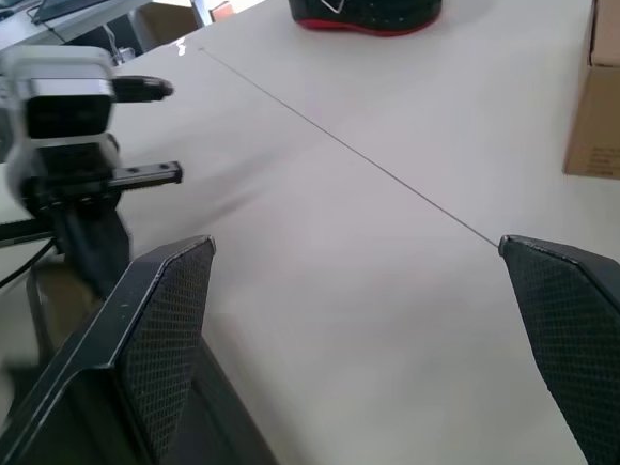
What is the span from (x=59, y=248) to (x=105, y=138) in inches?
2.72

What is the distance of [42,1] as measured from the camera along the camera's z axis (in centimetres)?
111.9

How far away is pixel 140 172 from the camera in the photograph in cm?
26.4

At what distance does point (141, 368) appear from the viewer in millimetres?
62

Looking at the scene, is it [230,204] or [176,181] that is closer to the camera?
[176,181]

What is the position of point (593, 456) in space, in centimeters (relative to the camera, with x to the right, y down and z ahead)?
(4.7, 3.7, 7.1)

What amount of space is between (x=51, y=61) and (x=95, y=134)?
0.041 m

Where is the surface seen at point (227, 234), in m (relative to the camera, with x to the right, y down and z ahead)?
(-0.067, 0.002, 0.343)

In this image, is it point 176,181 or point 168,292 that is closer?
point 168,292

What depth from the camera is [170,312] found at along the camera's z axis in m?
0.073

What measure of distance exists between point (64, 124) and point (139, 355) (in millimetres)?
201

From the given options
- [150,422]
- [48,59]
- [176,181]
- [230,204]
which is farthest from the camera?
[230,204]

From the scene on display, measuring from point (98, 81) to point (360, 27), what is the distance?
0.417 meters

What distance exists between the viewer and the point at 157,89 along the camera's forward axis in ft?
0.975

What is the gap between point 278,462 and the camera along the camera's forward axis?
216 mm

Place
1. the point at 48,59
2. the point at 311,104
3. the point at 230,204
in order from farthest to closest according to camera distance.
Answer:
the point at 311,104 → the point at 230,204 → the point at 48,59

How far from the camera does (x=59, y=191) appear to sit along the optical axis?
0.236 metres

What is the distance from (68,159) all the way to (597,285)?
0.825 ft

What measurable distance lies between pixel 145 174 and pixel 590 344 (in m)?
0.252

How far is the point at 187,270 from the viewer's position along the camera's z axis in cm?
8.4

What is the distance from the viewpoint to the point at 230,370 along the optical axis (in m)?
0.256

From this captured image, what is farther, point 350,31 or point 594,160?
point 350,31

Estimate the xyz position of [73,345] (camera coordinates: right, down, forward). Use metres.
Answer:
(-0.034, 0.016, 0.060)
